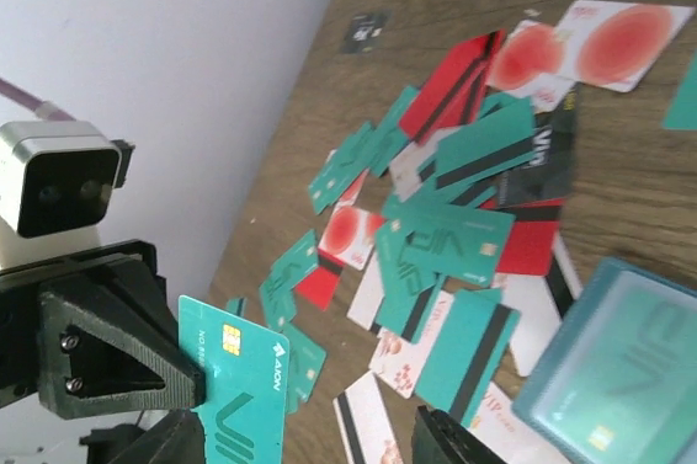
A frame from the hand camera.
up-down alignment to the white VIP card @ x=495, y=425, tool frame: 14.7 cm down.
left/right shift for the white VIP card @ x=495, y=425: 11.9 cm to the right.
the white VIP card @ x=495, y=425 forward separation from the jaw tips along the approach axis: 15.9 cm.
